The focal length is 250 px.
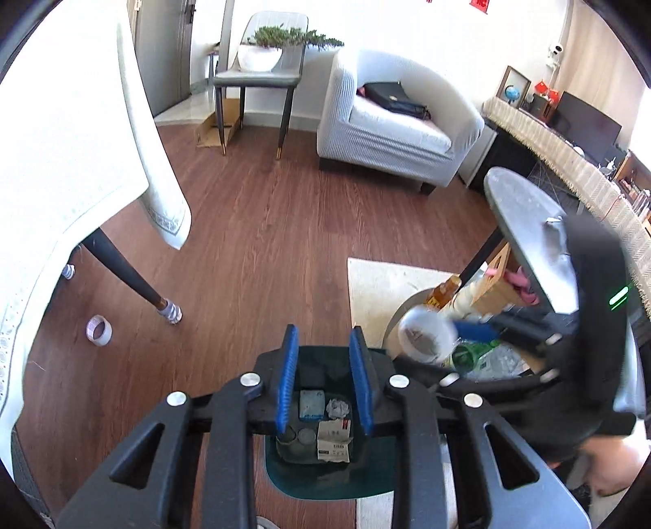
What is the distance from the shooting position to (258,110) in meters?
1.363

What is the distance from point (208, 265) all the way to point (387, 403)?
751mm

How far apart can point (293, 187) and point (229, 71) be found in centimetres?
72.4

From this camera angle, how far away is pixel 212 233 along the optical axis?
801 millimetres

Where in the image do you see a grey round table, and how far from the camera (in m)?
(529, 228), 0.220 m

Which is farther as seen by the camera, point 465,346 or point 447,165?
point 447,165

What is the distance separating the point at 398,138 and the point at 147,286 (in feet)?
3.394

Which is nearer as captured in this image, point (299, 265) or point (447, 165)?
point (299, 265)

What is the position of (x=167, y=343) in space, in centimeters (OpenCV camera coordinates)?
(-41.0, 19.5, 54.7)

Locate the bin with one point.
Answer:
(326, 486)

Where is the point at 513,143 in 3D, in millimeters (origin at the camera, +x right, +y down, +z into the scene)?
(1239, -819, 1116)

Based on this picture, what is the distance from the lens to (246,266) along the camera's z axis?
0.747 metres

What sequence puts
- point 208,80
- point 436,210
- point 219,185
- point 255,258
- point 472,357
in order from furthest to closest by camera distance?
point 208,80, point 436,210, point 219,185, point 255,258, point 472,357

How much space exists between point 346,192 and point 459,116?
66.1cm

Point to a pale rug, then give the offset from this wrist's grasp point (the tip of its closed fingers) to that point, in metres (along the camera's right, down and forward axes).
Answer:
(383, 285), offset (0.193, 0.016, 0.661)

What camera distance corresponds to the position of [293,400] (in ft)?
1.719

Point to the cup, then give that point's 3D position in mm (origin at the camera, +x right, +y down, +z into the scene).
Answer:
[423, 334], at (71, 46, 163)

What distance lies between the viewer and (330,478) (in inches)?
15.98

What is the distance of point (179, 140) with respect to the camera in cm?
120.6

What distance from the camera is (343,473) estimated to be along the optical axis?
1.369 feet

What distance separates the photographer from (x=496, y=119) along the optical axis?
3.693 ft
